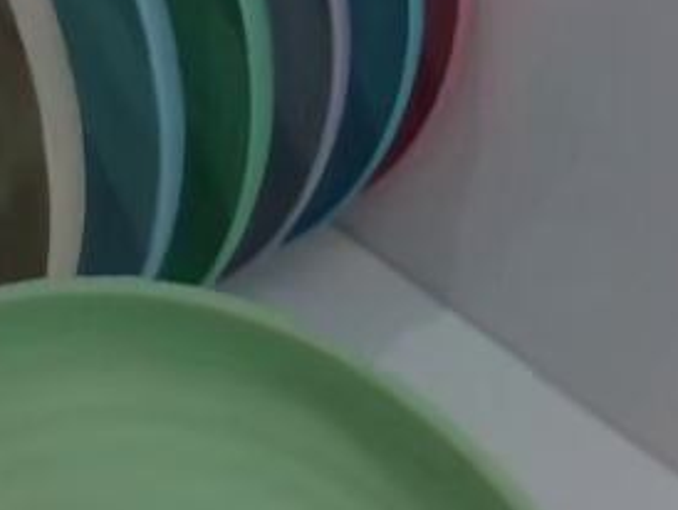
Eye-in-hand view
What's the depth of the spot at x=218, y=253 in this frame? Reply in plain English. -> The distance between the lens and the spot at x=218, y=253 is 42.0 centimeters.
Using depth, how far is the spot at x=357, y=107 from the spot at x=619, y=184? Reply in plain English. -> Going straight from the spot at x=357, y=107 to the spot at x=619, y=184 covers 9.2 centimeters.
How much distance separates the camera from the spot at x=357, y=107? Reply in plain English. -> From where the picture was taken, the spot at x=357, y=107 is about 45.8 centimeters away.
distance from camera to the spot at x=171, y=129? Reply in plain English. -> The range from the camera to the spot at x=171, y=129 is 37.4 centimeters.
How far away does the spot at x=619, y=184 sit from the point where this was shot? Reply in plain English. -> From the viewpoint of this photo, the spot at x=619, y=184 is 48.5 centimeters away.
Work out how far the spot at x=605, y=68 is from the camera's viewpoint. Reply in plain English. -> The camera sees the spot at x=605, y=68 at a depth of 47.0 centimeters.
